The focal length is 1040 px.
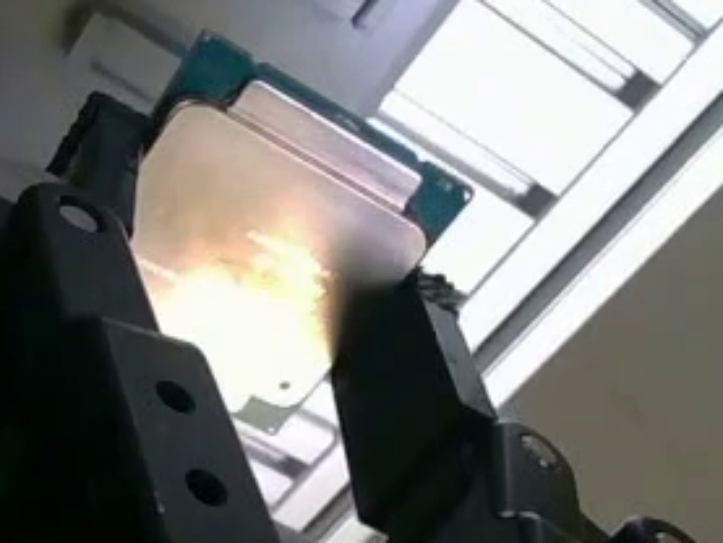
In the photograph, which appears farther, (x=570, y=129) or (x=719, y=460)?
(x=719, y=460)

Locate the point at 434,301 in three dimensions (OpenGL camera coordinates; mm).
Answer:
(10, -4, -147)

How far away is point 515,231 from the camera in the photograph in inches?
11.99

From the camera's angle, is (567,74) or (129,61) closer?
(129,61)

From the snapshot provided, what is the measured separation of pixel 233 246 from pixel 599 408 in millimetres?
1357

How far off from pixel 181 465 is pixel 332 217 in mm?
65

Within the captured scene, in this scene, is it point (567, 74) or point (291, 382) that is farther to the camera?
point (567, 74)

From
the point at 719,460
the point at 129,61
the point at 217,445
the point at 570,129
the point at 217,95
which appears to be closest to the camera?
the point at 217,445

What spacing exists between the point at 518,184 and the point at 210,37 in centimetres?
17.8

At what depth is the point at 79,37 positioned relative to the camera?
239 mm

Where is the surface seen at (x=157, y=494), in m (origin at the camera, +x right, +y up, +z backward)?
(-0.015, -0.016, -0.073)

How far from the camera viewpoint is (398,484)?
12.9 cm

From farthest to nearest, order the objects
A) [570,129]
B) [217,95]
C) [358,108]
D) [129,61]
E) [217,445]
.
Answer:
[570,129]
[358,108]
[129,61]
[217,95]
[217,445]

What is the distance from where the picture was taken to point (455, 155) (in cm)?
28.9

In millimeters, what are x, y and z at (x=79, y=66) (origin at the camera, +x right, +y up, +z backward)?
(-68, 49, -242)

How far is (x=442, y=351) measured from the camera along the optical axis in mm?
135

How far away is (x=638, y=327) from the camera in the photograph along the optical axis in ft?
4.502

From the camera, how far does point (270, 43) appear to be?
10.03 inches

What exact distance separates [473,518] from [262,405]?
2.15 inches

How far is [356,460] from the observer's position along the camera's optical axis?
140 millimetres

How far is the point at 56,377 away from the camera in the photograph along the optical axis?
86 millimetres
